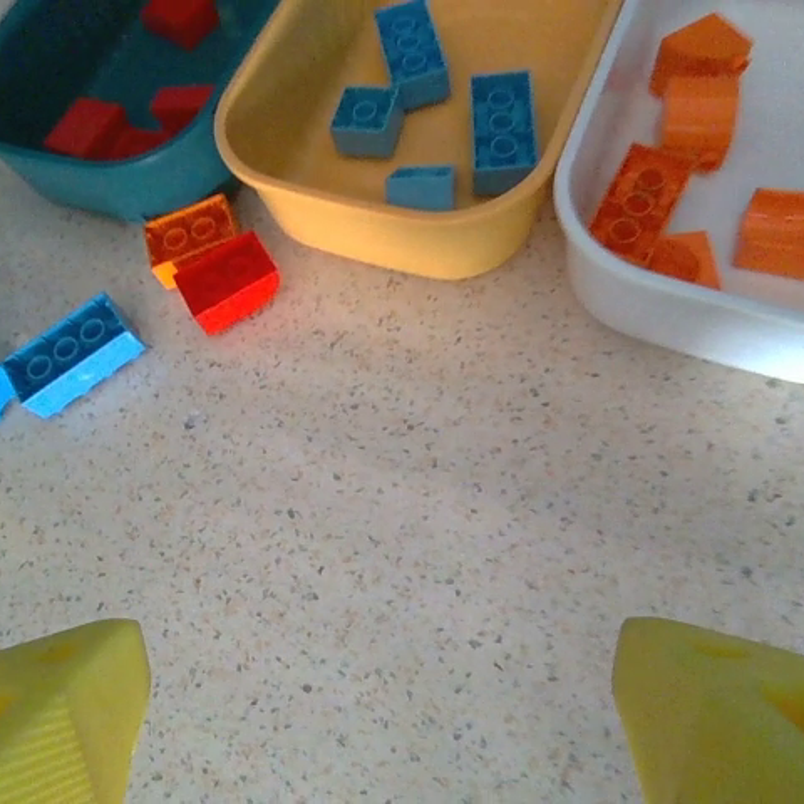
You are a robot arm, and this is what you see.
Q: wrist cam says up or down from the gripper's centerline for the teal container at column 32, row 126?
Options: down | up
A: up
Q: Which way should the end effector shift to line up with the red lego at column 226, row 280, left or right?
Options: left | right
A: left
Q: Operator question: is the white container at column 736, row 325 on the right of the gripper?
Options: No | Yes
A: Yes
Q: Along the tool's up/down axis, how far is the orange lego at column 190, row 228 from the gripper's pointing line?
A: up: 0.3 centimetres
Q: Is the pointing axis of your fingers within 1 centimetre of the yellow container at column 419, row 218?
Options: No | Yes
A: No
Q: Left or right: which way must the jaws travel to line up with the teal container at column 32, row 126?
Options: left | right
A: left
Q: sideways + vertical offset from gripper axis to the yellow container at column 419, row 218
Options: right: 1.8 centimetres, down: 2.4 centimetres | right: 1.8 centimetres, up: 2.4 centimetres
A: right: 1.8 centimetres, up: 2.4 centimetres
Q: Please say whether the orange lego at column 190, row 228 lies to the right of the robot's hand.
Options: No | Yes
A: No
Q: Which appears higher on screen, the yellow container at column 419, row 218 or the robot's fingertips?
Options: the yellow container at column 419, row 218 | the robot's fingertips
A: the yellow container at column 419, row 218
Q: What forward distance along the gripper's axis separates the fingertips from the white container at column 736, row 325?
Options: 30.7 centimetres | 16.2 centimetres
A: 16.2 centimetres
